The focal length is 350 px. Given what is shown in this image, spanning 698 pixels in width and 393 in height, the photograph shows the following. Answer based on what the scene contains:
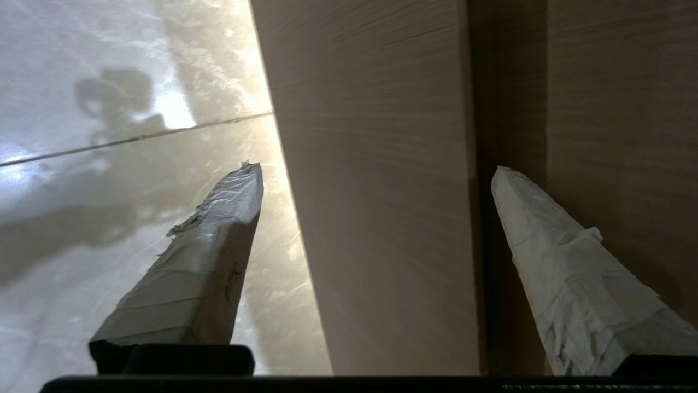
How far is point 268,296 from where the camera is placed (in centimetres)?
62.2

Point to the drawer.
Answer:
(376, 218)

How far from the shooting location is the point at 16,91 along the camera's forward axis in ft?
1.443

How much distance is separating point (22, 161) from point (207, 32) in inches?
11.66

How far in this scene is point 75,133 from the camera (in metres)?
0.471

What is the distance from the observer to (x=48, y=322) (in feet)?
1.592

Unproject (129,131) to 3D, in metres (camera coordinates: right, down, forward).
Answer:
(-0.309, -0.092, 0.495)

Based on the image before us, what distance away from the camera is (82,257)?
494mm

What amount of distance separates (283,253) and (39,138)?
0.377 meters

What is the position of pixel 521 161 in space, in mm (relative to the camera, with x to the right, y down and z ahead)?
(70, -14, 142)

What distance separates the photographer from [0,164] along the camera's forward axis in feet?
1.454

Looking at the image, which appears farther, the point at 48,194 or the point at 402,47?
the point at 48,194

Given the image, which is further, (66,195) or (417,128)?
(66,195)

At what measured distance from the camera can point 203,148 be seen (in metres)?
0.540

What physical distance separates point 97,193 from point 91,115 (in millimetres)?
106

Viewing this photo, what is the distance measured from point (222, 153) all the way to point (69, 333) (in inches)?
13.12

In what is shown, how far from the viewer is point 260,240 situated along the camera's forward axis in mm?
605

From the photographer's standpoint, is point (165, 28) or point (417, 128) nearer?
point (417, 128)
